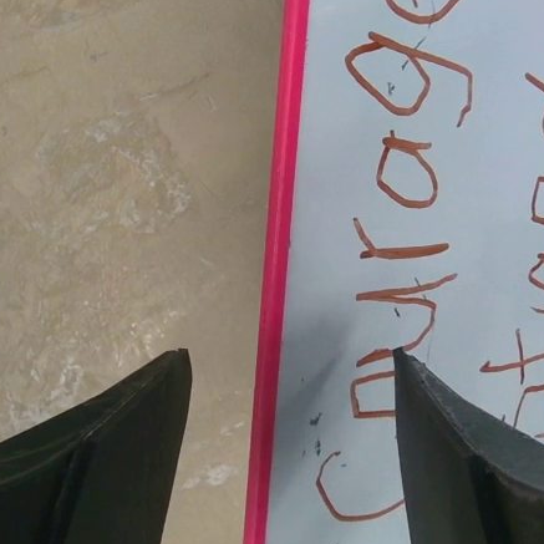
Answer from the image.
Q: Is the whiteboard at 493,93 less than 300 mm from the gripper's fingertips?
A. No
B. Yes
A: B. Yes
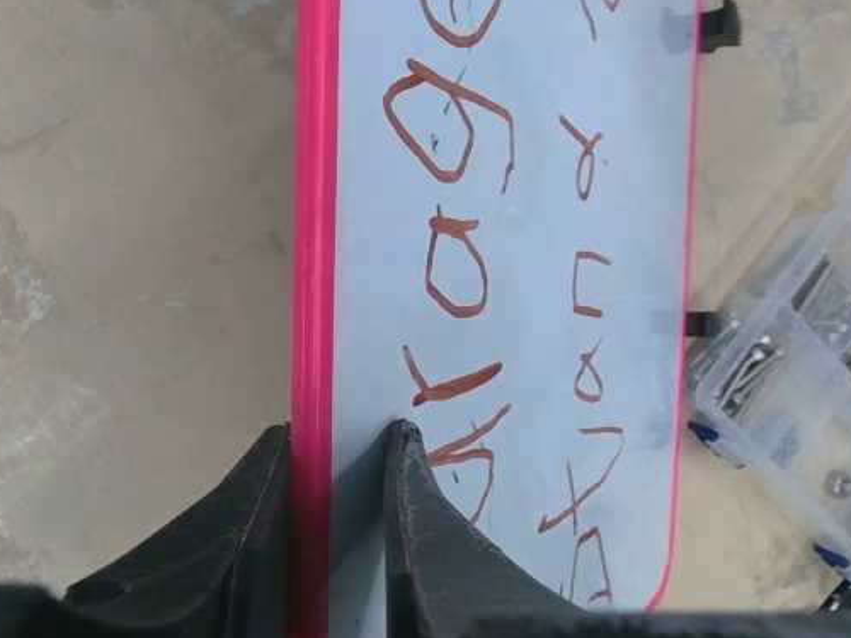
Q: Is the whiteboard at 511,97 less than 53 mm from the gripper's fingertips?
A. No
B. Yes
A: A. No
